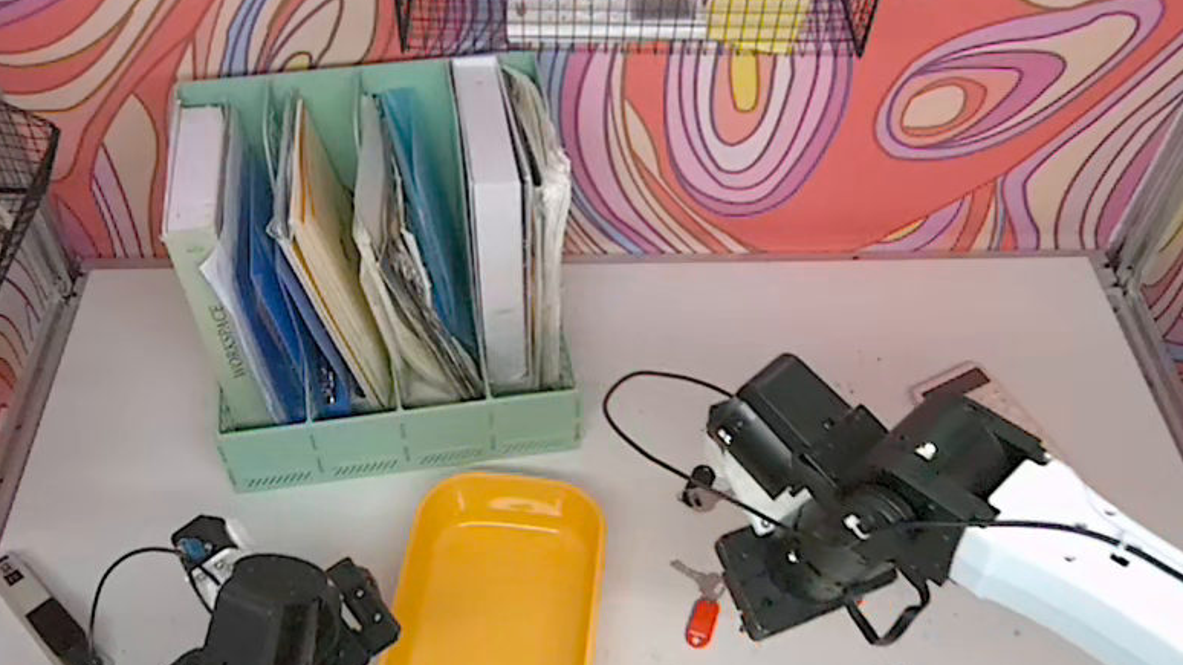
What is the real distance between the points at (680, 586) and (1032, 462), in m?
0.493
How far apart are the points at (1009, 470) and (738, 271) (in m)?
0.744
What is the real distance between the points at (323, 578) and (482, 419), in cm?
34.2
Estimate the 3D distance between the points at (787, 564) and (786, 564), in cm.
0.1
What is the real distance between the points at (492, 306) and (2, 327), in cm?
53.0
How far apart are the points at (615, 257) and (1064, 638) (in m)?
0.809
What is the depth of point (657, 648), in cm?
94.5
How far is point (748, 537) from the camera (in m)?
0.699
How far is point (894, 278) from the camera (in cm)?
125.5
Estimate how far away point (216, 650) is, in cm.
63.8
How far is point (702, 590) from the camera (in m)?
0.973
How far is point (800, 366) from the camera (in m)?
0.617
